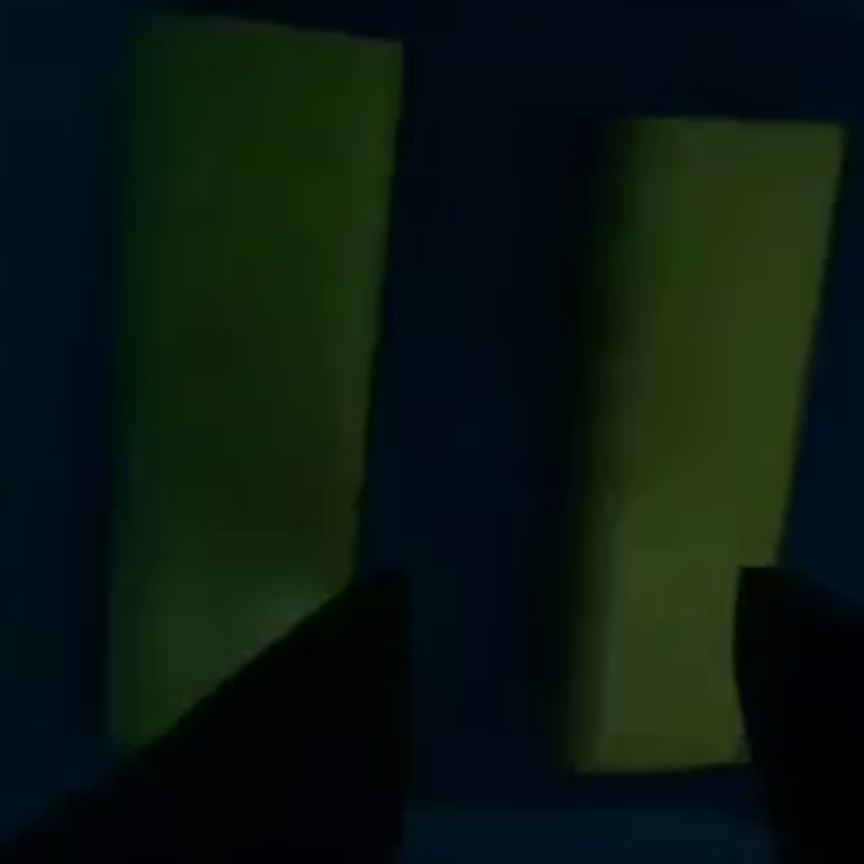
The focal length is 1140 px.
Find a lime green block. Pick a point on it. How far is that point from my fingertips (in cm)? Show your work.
Where the fingertips would meet: at (571, 622), depth ≈ 11.0 cm
Lime green block: at (260, 138), depth ≈ 9.8 cm
Ahead = object depth - fingertip depth = 9.8 - 11.0 = -1.2 cm
Right of the fingertips ≈ -2.8 cm
Down from the fingertips ≈ -4.4 cm
Straight-line distance = sqrt(ahead^2 + right^2 + down^2) = sqrt((-1.2)^2 + (-2.8)^2 + (-4.4)^2) = 5.4 cm
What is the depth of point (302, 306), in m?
0.103
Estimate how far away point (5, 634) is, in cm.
12.8
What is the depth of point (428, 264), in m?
0.125
